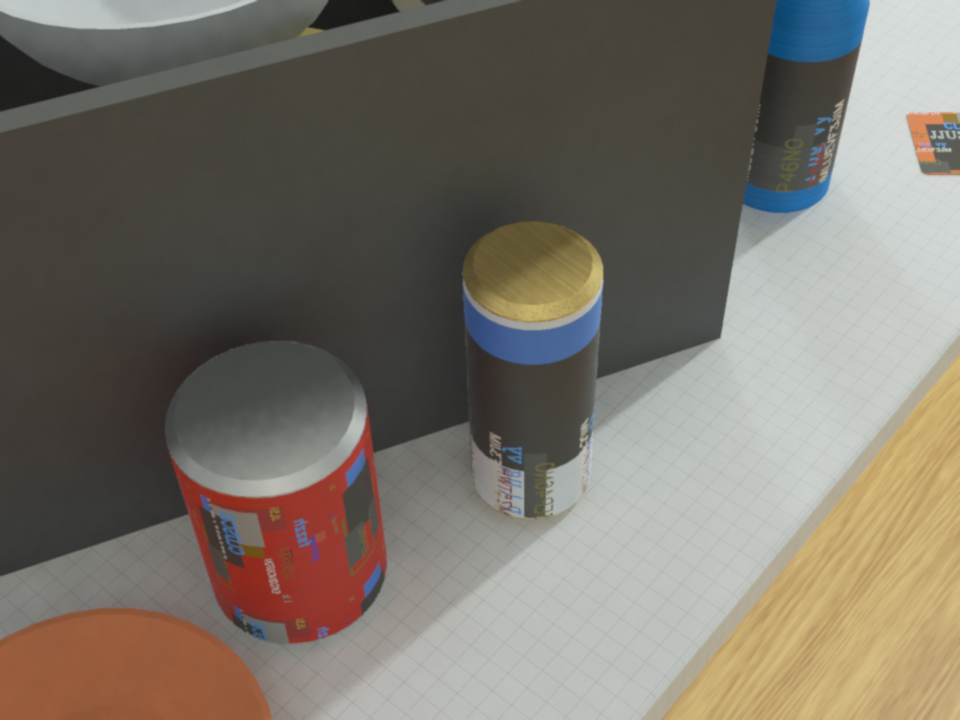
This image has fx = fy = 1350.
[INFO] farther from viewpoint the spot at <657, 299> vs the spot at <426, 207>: The spot at <657, 299>
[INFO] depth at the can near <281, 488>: 0.471 meters
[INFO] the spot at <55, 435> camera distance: 0.530 meters
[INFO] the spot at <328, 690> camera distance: 0.537 meters
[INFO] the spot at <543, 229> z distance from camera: 0.517 meters
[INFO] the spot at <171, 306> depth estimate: 0.506 meters
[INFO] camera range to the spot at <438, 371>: 0.594 meters
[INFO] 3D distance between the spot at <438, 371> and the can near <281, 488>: 0.138 meters
